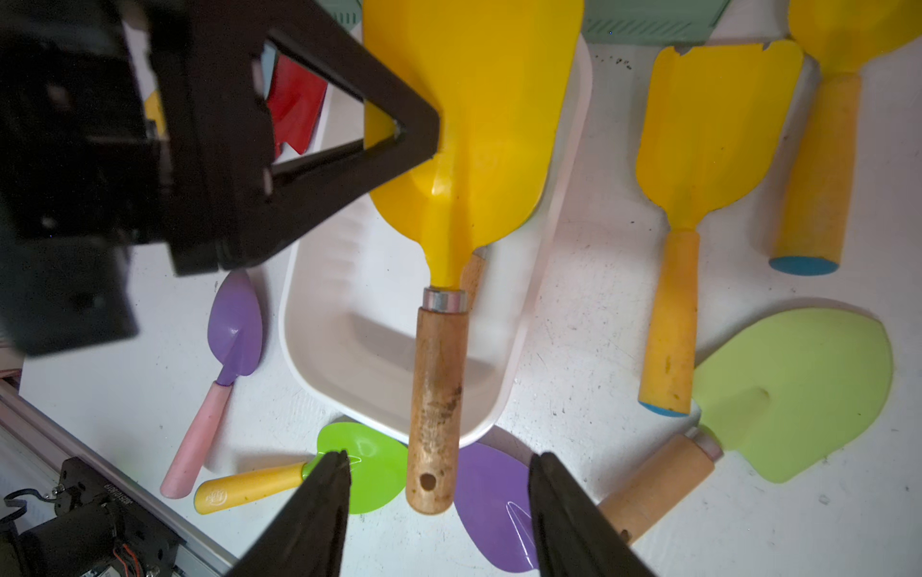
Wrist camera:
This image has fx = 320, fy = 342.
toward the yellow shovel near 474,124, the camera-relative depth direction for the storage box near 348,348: closer
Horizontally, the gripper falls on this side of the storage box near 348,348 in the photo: right
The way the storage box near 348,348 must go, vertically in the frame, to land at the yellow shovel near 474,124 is up.
